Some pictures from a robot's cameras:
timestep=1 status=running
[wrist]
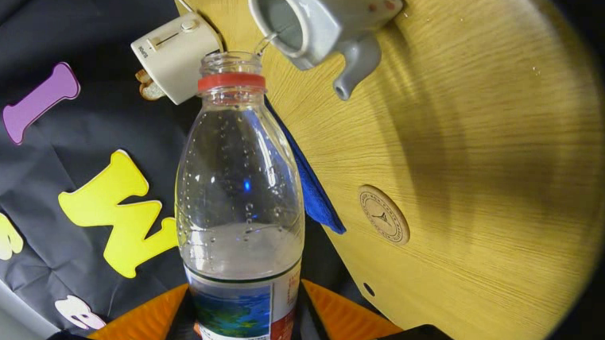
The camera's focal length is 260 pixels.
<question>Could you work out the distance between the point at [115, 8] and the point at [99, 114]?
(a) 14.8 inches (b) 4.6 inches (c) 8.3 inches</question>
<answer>a</answer>
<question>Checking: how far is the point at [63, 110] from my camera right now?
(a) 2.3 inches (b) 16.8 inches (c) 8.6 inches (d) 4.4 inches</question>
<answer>b</answer>
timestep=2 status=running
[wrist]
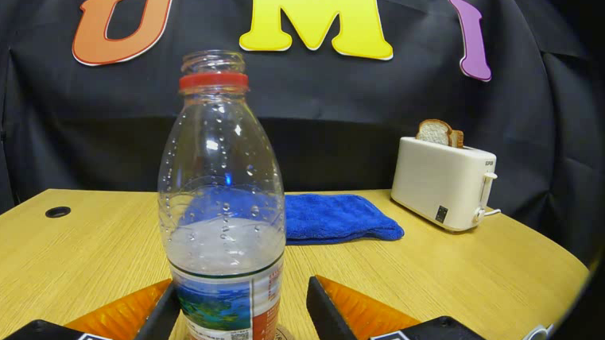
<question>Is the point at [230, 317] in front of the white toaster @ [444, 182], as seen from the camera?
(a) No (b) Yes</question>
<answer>b</answer>
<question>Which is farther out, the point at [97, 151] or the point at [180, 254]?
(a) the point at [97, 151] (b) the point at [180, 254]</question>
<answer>a</answer>
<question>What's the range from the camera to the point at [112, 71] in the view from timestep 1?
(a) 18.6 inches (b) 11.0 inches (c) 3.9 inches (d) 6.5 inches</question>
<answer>a</answer>
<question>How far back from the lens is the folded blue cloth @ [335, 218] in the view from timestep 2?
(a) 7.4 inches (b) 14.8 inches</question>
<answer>b</answer>
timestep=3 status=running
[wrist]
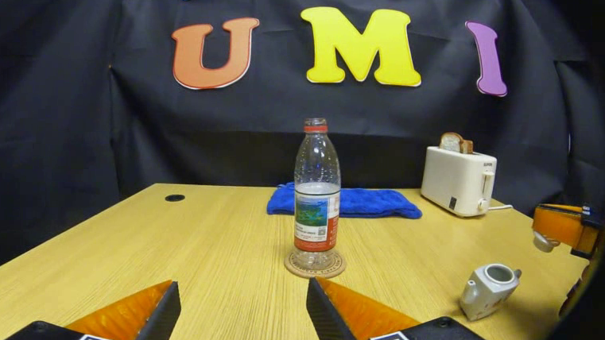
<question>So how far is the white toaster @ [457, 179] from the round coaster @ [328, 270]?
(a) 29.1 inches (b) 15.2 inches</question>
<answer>b</answer>
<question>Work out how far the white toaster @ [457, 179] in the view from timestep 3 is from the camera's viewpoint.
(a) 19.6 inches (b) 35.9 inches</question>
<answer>a</answer>
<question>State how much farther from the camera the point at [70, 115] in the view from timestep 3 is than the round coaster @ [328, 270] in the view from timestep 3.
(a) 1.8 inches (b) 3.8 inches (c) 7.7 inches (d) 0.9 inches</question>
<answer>c</answer>
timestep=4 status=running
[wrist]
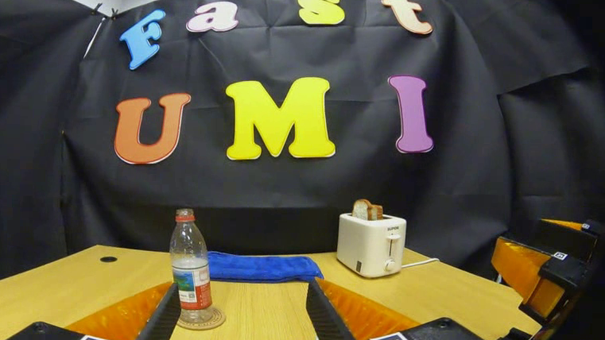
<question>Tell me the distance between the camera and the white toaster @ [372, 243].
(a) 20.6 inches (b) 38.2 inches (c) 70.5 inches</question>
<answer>a</answer>
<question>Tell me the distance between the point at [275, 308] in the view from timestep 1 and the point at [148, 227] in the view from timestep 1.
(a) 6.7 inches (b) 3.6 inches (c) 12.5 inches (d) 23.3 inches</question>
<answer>d</answer>
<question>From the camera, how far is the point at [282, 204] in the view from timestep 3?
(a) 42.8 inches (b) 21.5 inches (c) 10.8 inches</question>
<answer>b</answer>
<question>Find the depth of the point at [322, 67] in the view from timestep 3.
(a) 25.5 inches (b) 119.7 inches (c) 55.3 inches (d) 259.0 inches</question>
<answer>a</answer>
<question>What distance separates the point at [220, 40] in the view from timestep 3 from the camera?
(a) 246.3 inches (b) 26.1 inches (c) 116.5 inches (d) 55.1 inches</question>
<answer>b</answer>
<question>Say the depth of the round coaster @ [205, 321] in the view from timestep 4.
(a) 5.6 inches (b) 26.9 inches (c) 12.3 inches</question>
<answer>c</answer>
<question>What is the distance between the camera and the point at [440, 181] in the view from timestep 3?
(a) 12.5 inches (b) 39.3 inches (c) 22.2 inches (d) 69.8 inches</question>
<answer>c</answer>
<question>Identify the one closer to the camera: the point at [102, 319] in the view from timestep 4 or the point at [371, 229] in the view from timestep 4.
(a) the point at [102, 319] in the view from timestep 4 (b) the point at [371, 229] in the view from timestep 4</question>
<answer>a</answer>
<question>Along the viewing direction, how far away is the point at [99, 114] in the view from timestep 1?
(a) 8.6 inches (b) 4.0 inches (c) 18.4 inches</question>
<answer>c</answer>
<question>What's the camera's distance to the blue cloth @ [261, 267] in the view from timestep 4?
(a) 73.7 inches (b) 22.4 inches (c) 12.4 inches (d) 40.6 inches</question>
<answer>b</answer>
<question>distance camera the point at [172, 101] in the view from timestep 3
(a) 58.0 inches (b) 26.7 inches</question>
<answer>b</answer>
